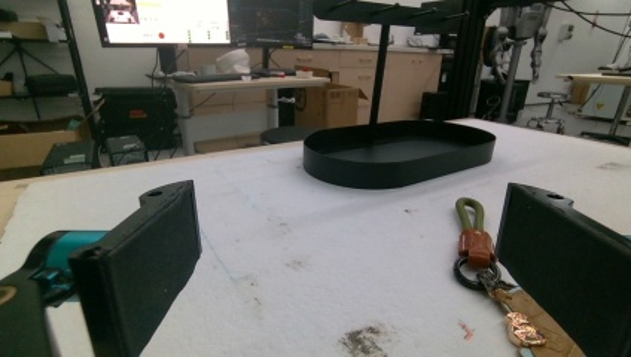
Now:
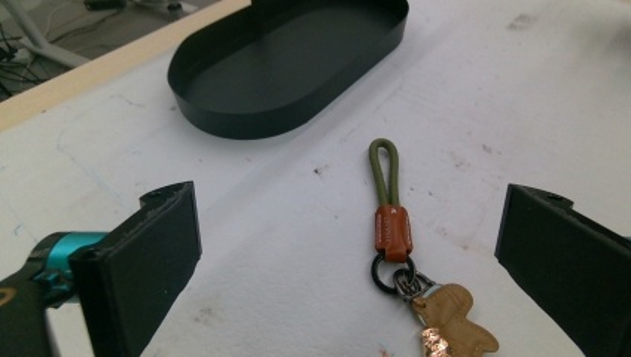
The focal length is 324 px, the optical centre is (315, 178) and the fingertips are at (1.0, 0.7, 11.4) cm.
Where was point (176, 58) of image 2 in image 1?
[312, 137]
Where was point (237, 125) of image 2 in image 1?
[345, 173]
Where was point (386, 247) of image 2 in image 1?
[470, 249]
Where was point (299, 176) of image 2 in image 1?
[391, 211]
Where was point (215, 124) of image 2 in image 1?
[330, 170]
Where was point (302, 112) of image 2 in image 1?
[398, 177]
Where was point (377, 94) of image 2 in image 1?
[465, 183]
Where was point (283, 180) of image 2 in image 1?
[377, 211]
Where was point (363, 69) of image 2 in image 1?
[454, 166]
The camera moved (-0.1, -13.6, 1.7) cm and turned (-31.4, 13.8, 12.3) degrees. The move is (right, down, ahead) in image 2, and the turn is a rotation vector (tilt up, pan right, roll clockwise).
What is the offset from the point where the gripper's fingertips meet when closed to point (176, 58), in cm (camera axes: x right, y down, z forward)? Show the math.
In image 1: (312, 137)
Lens distortion: small
With the camera's turn undone = (312, 137) rotated by (31.4, -13.8, -12.3) degrees = (183, -74)
Parallax in y = -74 − 58 = -132 px
Pixels from centre = -74 − 178 = -252 px
Depth = (focal length × move down − pixels from centre × move ahead) ÷ parallax = (324 × (-13.6) − (-252) × 1.7) ÷ (-132) = (-4406.4 − (-428.4)) ÷ (-132) = -3978 ÷ (-132) = 30.1 cm
Right of the camera ≈ -13.1 cm
Down from the camera ≈ -11.3 cm
Offset = (right, down, depth) − fingertips = (-13.1, -11.3, 30.1) − (1.0, 0.7, 11.4) = (-14.1, -12.0, 18.7) cm
Between the fingers? no
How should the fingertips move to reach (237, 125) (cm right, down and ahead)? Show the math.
In image 1: (345, 173)
Lens distortion: small
With the camera's turn undone = (345, 173) rotated by (31.4, -13.8, -12.3) degrees = (239, -26)
Parallax in y = -26 − 125 = -151 px
Pixels from centre = -26 − 178 = -204 px
Depth = (focal length × move down − pixels from centre × move ahead) ÷ parallax = (324 × (-13.6) − (-204) × 1.7) ÷ (-151) = (-4406.4 − (-346.8)) ÷ (-151) = -4059.6 ÷ (-151) = 26.9 cm
Right of the camera = (x − centre x) × depth ÷ focal length = (237 − 315) × 26.9 ÷ 324 = -6.5 cm
Down from the camera = (y − centre y) × depth ÷ focal length = (125 − 178) × 26.9 ÷ 324 = -4.4 cm
Offset = (right, down, depth) − fingertips = (-6.5, -4.4, 26.9) − (1.0, 0.7, 11.4) = (-7.5, -5.1, 15.5) cm
Between the fingers? no
